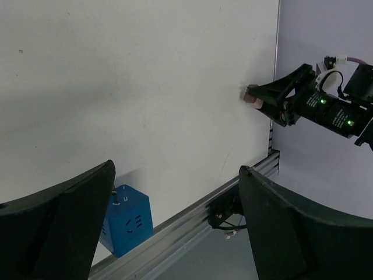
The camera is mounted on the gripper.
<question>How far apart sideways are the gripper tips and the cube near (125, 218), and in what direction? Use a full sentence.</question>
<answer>The sideways correction needed to align the end effector with the cube near (125, 218) is 6.6 centimeters left.</answer>
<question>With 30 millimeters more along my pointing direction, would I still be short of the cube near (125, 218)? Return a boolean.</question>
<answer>False</answer>
